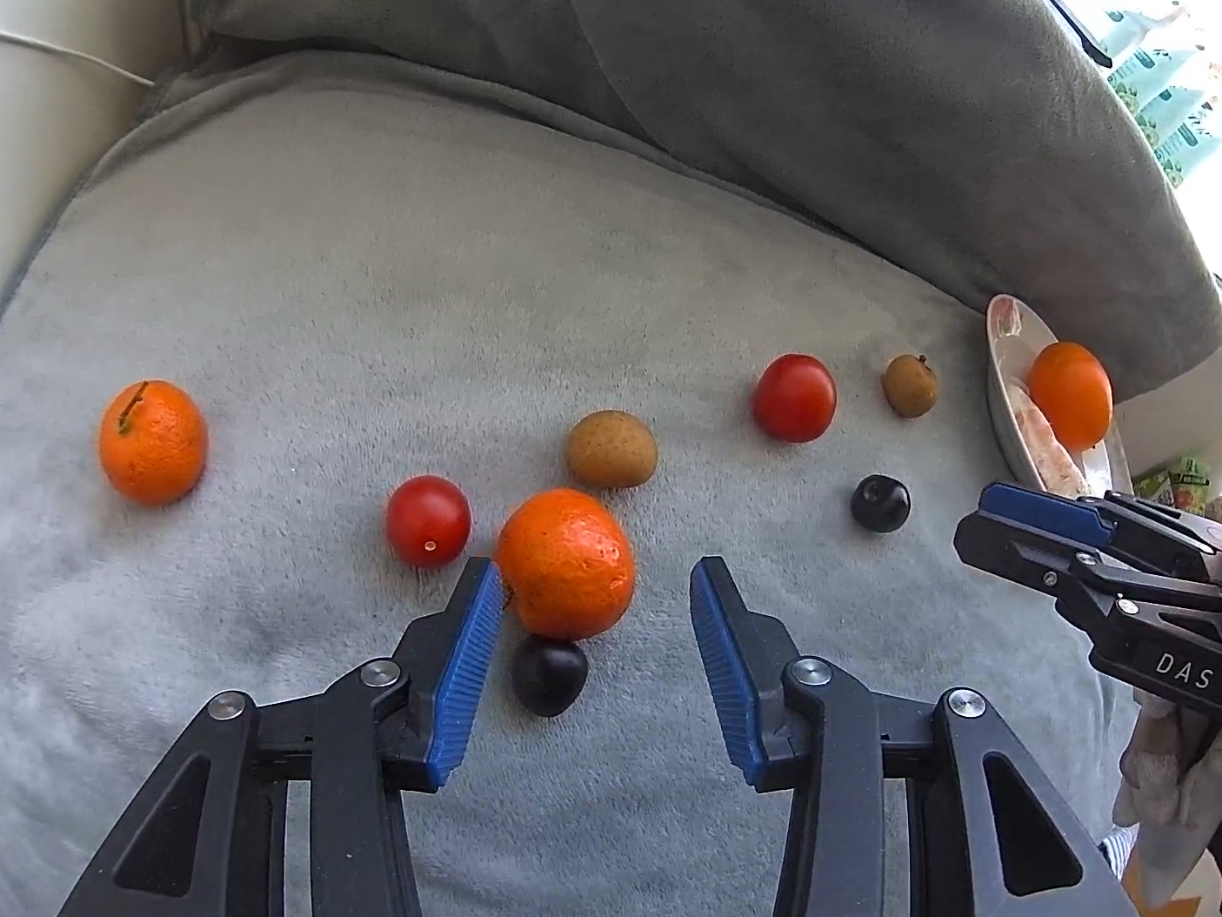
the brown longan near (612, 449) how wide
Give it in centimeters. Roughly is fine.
I'd estimate 3 cm.
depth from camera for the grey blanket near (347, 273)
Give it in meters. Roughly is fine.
Its depth is about 0.17 m.
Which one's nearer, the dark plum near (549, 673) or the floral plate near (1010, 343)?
The dark plum is closer.
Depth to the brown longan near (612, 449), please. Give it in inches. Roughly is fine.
Roughly 6 in.
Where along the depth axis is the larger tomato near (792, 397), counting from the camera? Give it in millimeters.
Estimated at 185 mm.
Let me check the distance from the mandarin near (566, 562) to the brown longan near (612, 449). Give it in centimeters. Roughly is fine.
Roughly 4 cm in a straight line.
